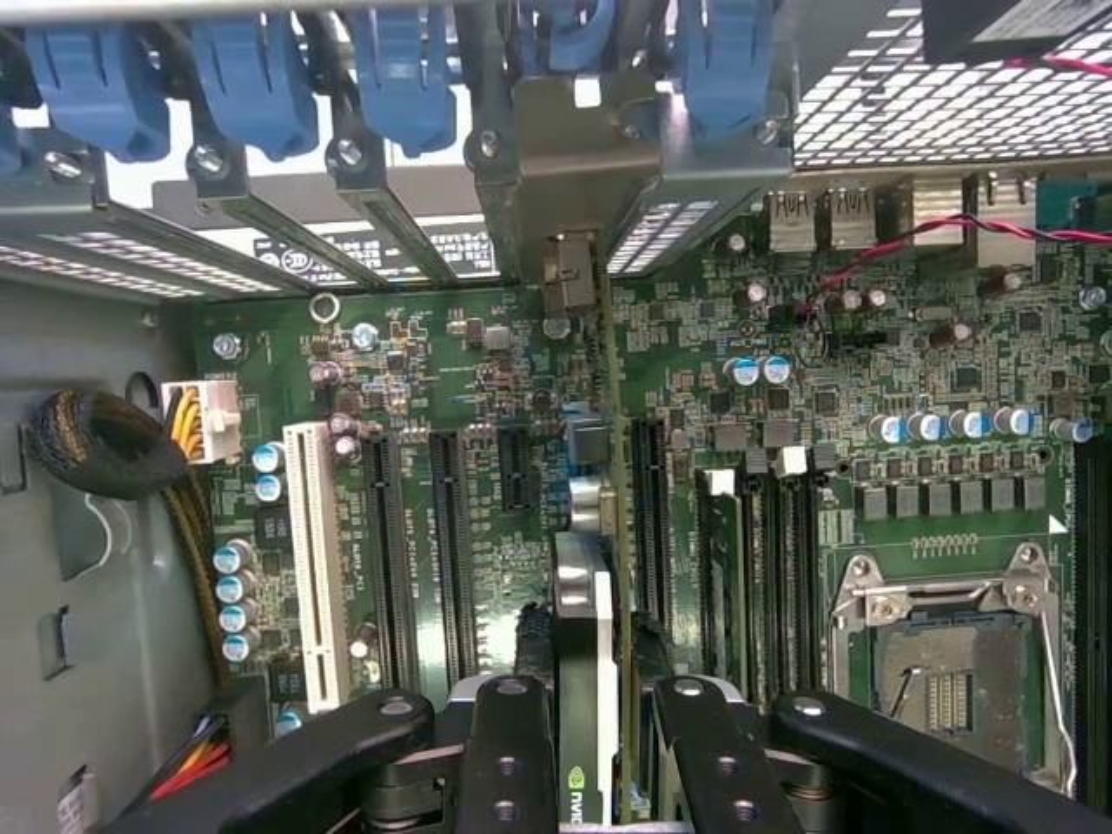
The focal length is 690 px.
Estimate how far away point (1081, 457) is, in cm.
21.9
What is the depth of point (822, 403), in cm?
21.4
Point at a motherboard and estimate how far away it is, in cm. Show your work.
Position in the image: (824, 499)
Edge pixels: (246, 453), (1072, 517)
Size in pixels = √((1072 - 246)² + (517 - 453)²) = 828 px
Real size ≈ 26.4 cm
Distance from the camera = focal length · real size / size in pixels = 690 · 26.4 / 828 = 22.0 cm
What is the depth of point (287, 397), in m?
0.21
